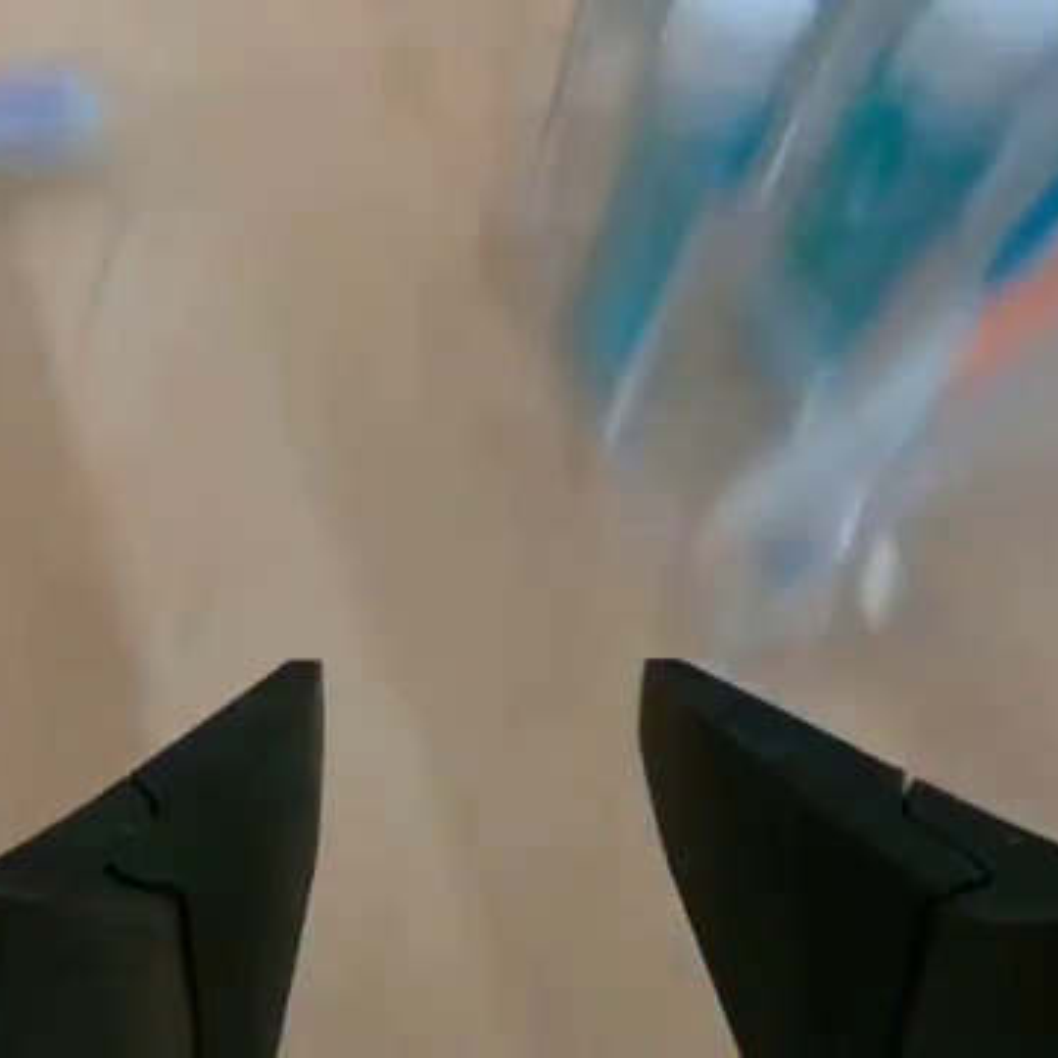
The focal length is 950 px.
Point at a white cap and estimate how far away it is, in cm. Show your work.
Location: (727, 42)
Endpoints: (662, 48), (792, 48)
Apparent size = 792 - 662 = 130 px
Real size ≈ 2.2 cm
Depth = focal length × real size / apparent size = 950 × 2.2 / 130 = 16.1 cm
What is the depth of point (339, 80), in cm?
26.6
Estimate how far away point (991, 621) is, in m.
0.206
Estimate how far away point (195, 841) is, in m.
0.064
